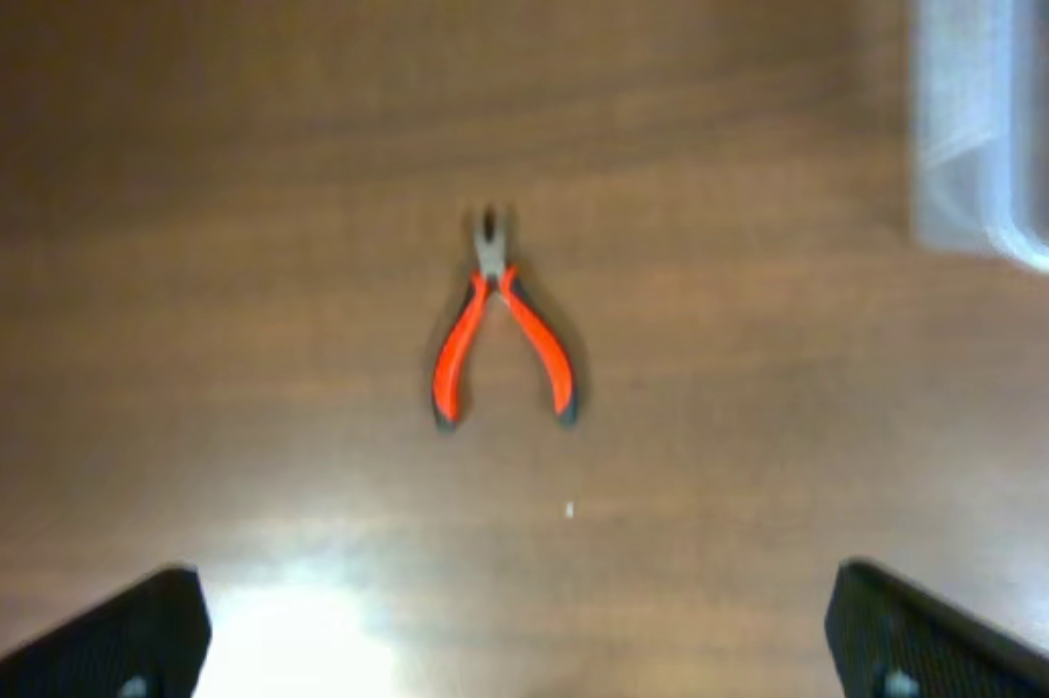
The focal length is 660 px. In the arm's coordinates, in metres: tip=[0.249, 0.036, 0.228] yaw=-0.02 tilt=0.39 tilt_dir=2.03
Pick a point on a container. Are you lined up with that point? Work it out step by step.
Container: pixel (1039, 158)
Where the gripper would land: (612, 382)
Offset right in the image ~ 0.184 m
Offset up in the image ~ 0.106 m
Image right, in the arm's axes = (cos(yaw), sin(yaw)) = (cos(-0.02), sin(-0.02)) = (1.000, -0.020)
Image up, in the arm's axes = (-sin(yaw), cos(yaw)) = (0.020, 1.000)
Move = offset right * image right + offset up * image up = 0.184 * (1.000, -0.020) + 0.106 * (0.020, 1.000) = (0.186, 0.102) m
New position = tip + move = (0.249, 0.036) + (0.186, 0.102) = (0.435, 0.138) m
Length of the move = sqrt(0.186**2 + 0.102**2) = 0.212 m
Lined up (within 0.02 m)? 0.212 >= 0.02, so no
